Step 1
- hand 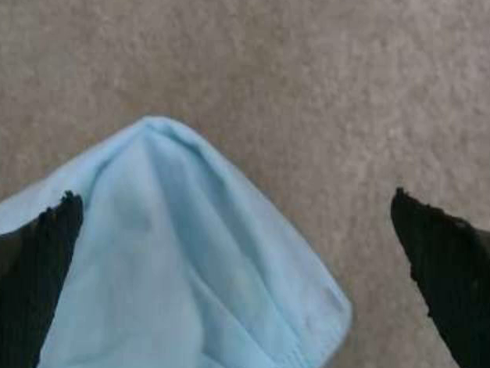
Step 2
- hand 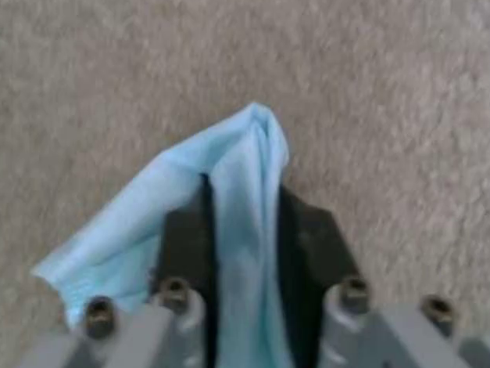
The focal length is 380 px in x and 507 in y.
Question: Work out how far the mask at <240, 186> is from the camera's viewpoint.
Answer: 12.9 centimetres

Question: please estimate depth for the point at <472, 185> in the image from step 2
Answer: 15.2 centimetres

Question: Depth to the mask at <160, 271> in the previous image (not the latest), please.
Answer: 13.7 centimetres

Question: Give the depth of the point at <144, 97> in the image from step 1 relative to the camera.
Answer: 16.9 centimetres

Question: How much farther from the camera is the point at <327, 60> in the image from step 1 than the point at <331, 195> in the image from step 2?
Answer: 2.9 centimetres

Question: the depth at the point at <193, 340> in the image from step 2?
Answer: 8.1 centimetres

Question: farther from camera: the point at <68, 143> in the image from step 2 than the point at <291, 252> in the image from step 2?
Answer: yes

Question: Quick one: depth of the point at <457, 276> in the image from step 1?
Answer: 10.0 centimetres

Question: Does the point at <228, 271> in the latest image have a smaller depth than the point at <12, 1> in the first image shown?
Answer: yes

